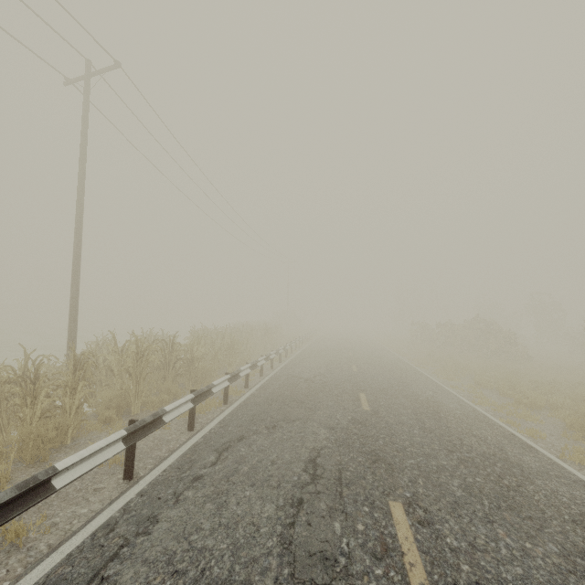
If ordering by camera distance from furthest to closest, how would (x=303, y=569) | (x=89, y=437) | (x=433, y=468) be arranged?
(x=89, y=437), (x=433, y=468), (x=303, y=569)

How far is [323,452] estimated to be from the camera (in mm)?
5430

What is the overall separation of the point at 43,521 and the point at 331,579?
3.59 metres

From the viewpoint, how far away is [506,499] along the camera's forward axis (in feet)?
14.1

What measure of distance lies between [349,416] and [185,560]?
5180mm

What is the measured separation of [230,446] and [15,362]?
15.6 m

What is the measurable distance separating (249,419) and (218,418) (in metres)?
0.77

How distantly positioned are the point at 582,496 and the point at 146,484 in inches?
265

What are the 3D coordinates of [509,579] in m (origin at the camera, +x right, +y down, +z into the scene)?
(2.17, 2.86, 2.92)

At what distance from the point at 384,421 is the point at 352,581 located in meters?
4.74

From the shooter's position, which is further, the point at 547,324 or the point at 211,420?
the point at 547,324

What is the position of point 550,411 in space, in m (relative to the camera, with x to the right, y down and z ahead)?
(8.84, 4.08, 10.02)

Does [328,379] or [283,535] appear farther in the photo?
[328,379]

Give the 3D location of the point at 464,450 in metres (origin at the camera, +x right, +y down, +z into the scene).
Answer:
(3.49, 3.19, 5.92)

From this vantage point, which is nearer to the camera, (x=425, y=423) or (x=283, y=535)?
(x=283, y=535)

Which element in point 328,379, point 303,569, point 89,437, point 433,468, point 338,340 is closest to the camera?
point 303,569

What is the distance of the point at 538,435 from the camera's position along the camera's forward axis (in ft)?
25.2

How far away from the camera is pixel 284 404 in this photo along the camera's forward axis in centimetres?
828

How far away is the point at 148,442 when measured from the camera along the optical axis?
19.6 ft

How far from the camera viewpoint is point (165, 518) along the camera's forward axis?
141 inches

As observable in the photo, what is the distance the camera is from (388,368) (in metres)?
15.3

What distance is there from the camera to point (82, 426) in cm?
661

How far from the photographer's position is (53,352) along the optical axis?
1800 cm
